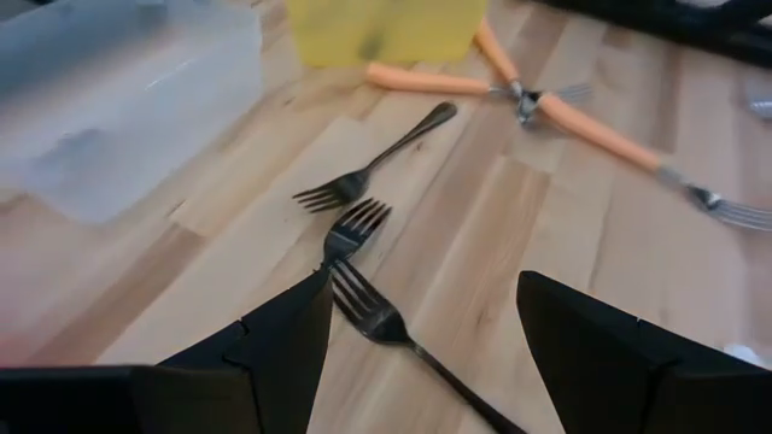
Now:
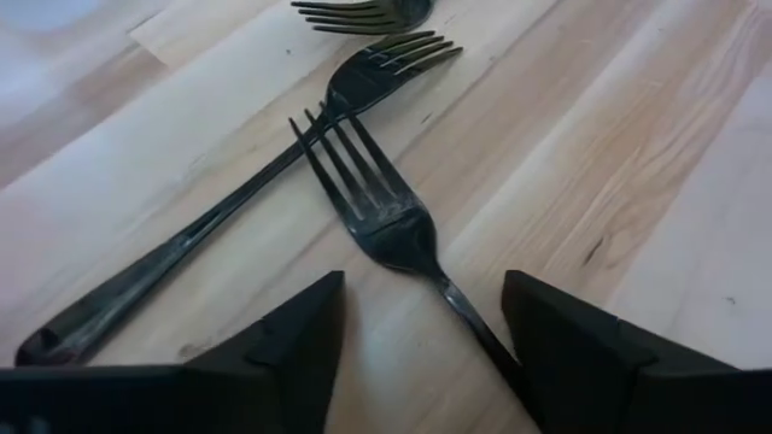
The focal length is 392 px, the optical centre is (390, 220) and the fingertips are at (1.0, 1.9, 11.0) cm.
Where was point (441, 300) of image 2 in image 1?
[412, 356]
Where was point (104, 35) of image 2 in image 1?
[150, 220]
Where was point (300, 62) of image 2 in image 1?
[295, 226]
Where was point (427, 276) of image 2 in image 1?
[403, 343]
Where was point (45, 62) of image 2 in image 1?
[110, 245]
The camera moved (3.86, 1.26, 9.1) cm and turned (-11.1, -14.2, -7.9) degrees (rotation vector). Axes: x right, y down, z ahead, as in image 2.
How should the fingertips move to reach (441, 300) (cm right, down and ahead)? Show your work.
Match in image 1: (412, 356)
Lens distortion: small
Corrected for the turn = (412, 356) rotated by (11.1, 14.2, 7.9) degrees = (495, 287)
Parallax in x = 495 - 441 = 54 px
Pixels from centre = 495 - 390 = 105 px
Depth = (focal length * move right - pixels from centre * move ahead) / parallax = (392 * 3.86 - 105 * 9.1) / 54 = (1513.12 - 955.5) / 54 = 557.62 / 54 = 10.3 cm
Right of the camera = (x - centre x) * depth / focal length = (441 - 390) * 10.3 / 392 = 1.3 cm
Down from the camera = (y - centre y) * depth / focal length = (300 - 220) * 10.3 / 392 = 2.1 cm
Offset = (right, down, depth) - fingertips = (1.3, 2.1, 10.3) - (1.0, 1.9, 11.0) = (0.3, 0.2, -0.7) cm
Between the fingers? yes
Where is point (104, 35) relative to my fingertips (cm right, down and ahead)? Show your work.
Match in image 1: (150, 220)
Lens distortion: small
Corrected for the turn = (150, 220) rotated by (11.1, 14.2, 7.9) degrees = (271, 123)
Parallax in x = 271 - 104 = 167 px
Pixels from centre = 271 - 390 = -119 px
Depth = (focal length * move right - pixels from centre * move ahead) / parallax = (392 * 3.86 - (-119) * 9.1) / 167 = (1513.12 - (-1082.9)) / 167 = 2596.02 / 167 = 15.5 cm
Right of the camera ~ -11.5 cm
Down from the camera ~ -7.4 cm
Offset = (right, down, depth) - fingertips = (-11.5, -7.4, 15.5) - (1.0, 1.9, 11.0) = (-12.5, -9.3, 4.5) cm
Between the fingers? no
